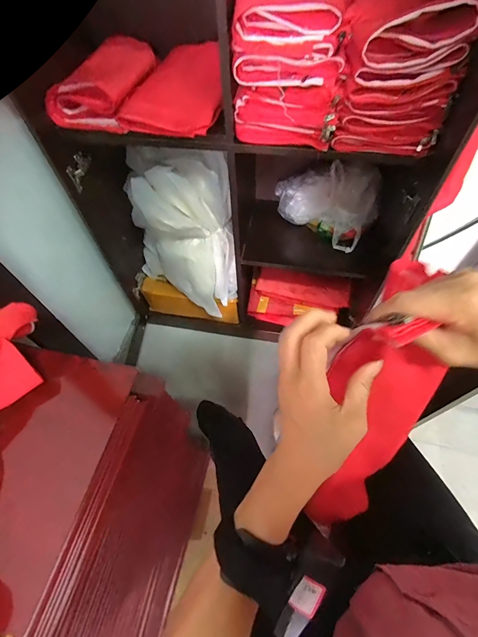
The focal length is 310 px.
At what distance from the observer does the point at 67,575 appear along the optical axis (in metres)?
0.382

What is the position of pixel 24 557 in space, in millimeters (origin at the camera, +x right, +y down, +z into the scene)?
(-281, 313, 408)

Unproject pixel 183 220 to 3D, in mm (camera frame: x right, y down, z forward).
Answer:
(-157, -276, 881)

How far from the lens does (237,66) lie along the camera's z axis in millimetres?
530

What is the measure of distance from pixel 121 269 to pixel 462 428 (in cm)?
132.7

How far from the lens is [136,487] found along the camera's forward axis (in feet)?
2.480

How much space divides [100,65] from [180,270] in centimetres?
53.4

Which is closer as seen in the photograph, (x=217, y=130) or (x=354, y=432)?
(x=354, y=432)

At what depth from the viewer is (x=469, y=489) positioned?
0.975 metres

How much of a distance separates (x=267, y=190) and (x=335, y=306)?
468 millimetres

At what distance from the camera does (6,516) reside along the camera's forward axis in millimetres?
405

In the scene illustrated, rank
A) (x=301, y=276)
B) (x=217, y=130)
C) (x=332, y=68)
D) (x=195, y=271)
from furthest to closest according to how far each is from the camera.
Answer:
1. (x=301, y=276)
2. (x=195, y=271)
3. (x=217, y=130)
4. (x=332, y=68)

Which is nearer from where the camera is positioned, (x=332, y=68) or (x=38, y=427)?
(x=38, y=427)

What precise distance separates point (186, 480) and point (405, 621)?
2.425 feet

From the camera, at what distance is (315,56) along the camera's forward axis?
50.5 centimetres

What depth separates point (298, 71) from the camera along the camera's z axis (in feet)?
1.704

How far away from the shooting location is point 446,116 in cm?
52.6

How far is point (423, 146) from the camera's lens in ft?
1.855

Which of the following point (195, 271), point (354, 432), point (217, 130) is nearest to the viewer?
point (354, 432)

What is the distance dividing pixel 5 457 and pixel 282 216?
3.072 ft

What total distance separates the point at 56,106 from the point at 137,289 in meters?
0.595

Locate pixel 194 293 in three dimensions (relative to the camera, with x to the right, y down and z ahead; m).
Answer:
(-0.149, -0.083, 1.051)

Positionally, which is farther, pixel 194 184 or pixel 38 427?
pixel 194 184
